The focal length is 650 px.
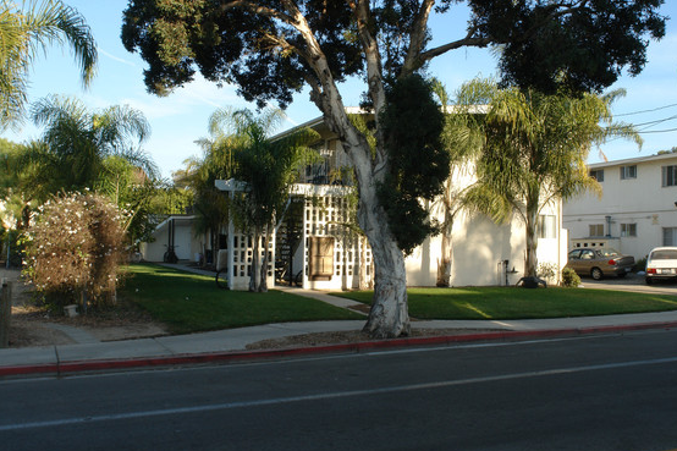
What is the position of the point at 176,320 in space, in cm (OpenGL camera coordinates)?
(-327, -193, -1333)

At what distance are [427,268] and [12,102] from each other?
47.8ft

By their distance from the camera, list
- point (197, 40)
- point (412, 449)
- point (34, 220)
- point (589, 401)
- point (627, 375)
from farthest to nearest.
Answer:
point (34, 220), point (197, 40), point (627, 375), point (589, 401), point (412, 449)

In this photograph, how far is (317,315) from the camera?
14638mm

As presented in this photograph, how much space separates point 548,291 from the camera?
21021 millimetres

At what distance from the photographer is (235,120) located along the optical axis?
2183 cm

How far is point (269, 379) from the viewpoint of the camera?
8812 mm

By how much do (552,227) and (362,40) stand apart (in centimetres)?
1555

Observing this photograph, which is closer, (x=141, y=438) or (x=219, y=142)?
(x=141, y=438)

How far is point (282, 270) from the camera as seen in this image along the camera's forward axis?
74.8 feet

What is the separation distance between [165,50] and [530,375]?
8.03 m

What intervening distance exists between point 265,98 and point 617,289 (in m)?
16.3

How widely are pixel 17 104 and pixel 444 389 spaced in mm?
8953

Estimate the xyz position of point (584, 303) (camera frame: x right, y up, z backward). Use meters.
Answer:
(6.75, -2.14, -17.77)

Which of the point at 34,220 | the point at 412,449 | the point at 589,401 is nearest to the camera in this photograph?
the point at 412,449

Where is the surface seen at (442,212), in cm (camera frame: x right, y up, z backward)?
(361, 46, -2252)

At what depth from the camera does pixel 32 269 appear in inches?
535

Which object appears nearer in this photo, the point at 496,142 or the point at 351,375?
the point at 351,375

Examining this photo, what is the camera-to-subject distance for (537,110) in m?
21.6

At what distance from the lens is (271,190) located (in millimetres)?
18193

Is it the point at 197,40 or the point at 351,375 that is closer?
the point at 351,375

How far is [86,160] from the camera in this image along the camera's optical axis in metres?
17.6

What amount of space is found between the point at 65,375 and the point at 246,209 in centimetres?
979
